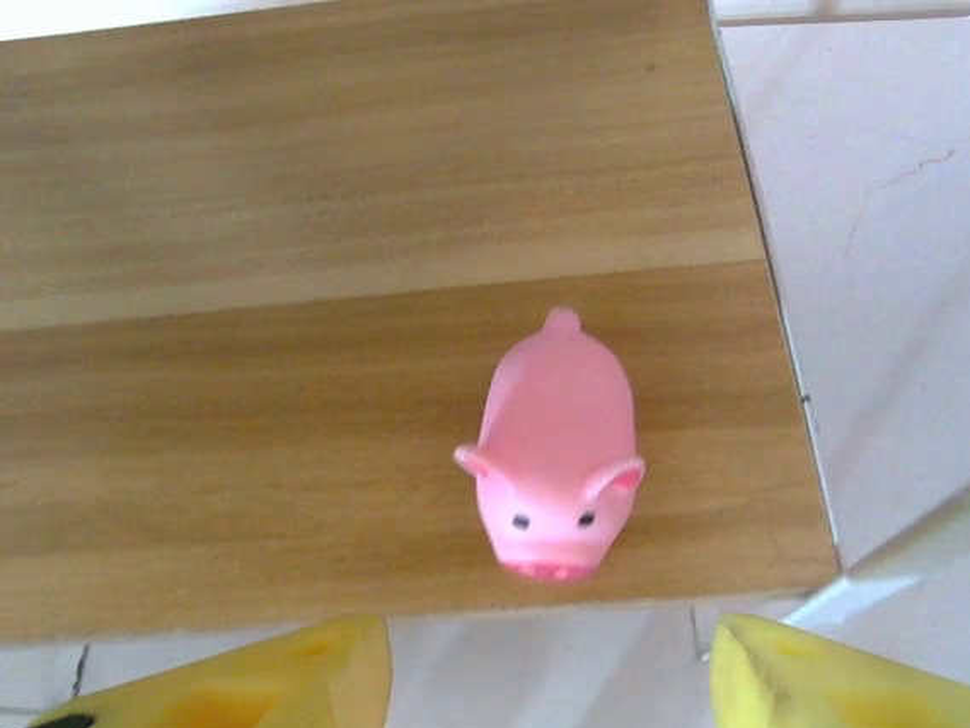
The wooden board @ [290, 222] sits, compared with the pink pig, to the left in the photo.
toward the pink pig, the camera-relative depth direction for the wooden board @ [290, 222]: closer
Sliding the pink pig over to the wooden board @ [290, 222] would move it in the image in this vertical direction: up.
